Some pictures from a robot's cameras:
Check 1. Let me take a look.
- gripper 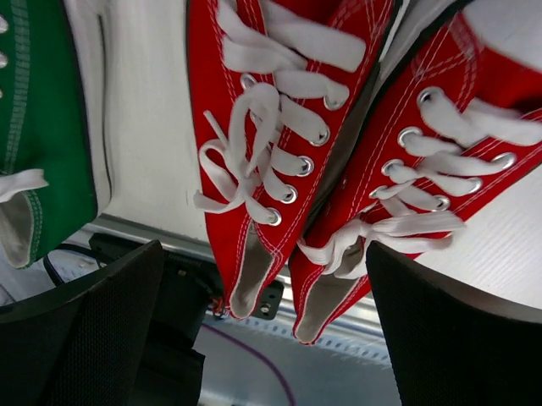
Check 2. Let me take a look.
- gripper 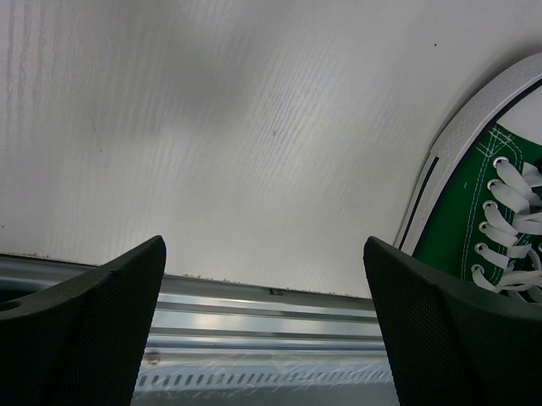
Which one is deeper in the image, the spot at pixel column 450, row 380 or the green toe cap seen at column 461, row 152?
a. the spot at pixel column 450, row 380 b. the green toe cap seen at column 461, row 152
b.
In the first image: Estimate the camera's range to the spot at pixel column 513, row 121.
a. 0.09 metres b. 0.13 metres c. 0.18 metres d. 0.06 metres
b.
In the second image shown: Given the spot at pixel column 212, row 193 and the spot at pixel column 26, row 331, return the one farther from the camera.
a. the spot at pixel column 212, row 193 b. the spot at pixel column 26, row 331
a.
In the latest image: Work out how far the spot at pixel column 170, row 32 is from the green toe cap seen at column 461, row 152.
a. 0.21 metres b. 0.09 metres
a.
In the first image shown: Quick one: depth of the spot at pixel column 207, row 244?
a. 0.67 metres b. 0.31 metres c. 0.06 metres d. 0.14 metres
b.
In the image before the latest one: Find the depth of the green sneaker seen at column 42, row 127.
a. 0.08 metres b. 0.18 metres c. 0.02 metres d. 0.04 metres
b.
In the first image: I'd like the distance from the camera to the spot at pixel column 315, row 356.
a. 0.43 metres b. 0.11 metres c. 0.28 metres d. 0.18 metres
a.
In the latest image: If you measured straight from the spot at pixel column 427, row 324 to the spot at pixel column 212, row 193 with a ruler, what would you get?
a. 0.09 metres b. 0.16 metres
b.
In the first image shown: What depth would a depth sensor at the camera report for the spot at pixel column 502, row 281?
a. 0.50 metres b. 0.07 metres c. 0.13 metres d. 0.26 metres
d.
